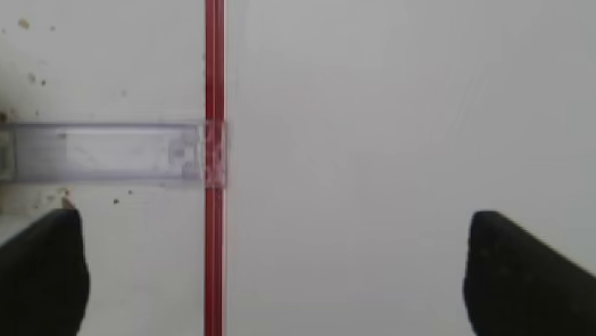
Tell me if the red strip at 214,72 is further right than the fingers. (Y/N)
N
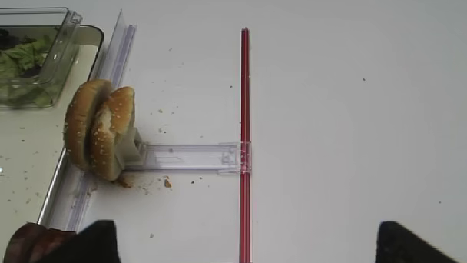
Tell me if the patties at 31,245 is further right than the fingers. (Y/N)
N
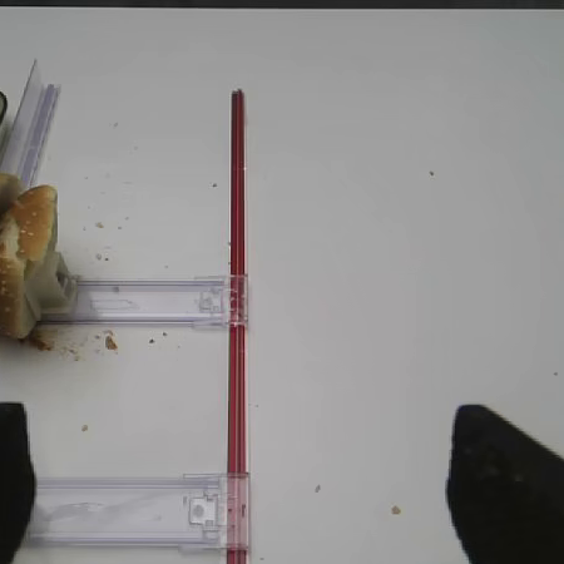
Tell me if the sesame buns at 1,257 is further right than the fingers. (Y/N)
N
